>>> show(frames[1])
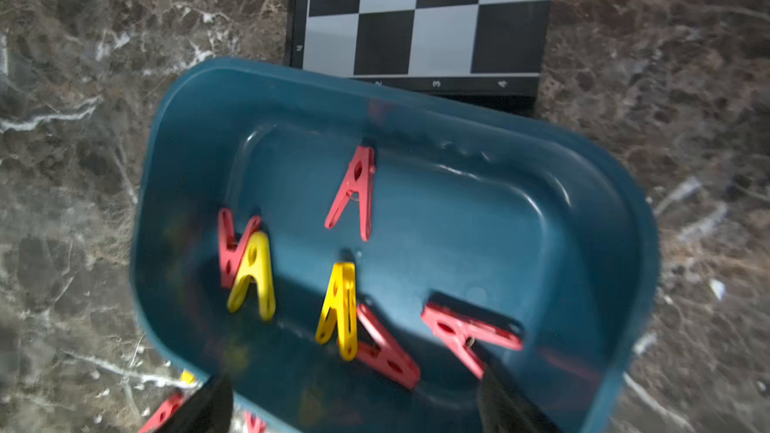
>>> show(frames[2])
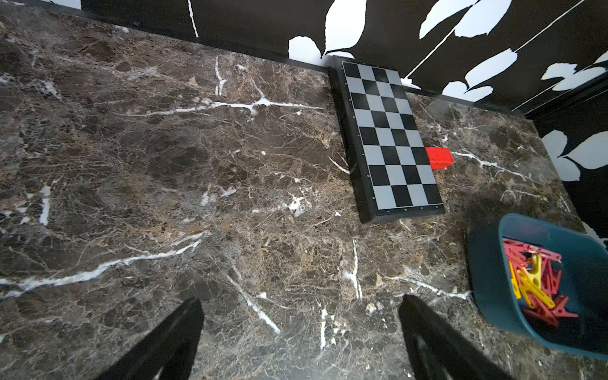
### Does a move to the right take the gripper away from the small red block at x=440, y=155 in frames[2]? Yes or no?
No.

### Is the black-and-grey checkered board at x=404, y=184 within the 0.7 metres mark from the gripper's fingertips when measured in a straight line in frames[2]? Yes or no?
Yes.

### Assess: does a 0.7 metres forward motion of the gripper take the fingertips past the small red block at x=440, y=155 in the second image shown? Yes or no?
Yes.

